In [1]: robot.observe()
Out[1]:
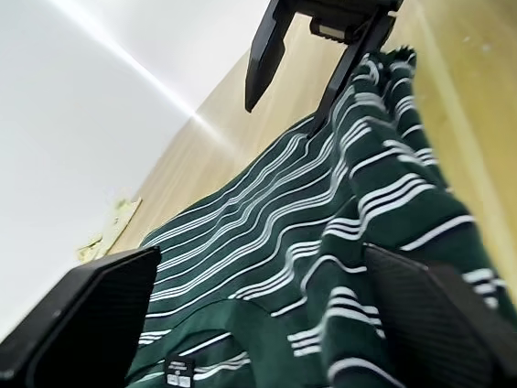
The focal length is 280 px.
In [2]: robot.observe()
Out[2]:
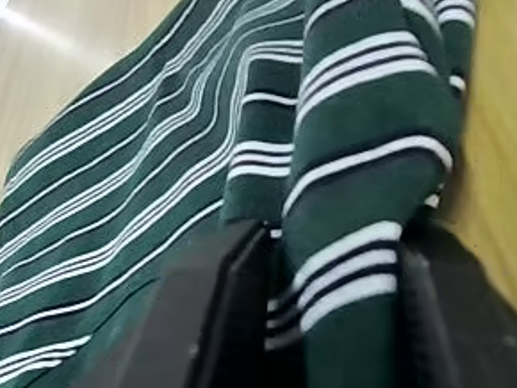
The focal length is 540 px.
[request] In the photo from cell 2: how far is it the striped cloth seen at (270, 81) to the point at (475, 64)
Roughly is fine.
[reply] ~48 millimetres
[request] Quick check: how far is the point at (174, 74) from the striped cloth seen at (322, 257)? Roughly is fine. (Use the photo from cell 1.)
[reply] ~871 millimetres
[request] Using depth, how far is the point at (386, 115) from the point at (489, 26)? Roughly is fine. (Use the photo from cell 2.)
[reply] ~45 millimetres
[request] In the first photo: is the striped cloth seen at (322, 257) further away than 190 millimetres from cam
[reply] no
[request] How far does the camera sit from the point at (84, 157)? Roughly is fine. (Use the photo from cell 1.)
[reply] ~710 millimetres
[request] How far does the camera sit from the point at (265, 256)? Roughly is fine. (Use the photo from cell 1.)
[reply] ~201 millimetres
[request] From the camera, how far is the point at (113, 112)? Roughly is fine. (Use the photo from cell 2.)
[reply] ~242 millimetres
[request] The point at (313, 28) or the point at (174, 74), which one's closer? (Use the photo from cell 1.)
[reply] the point at (313, 28)
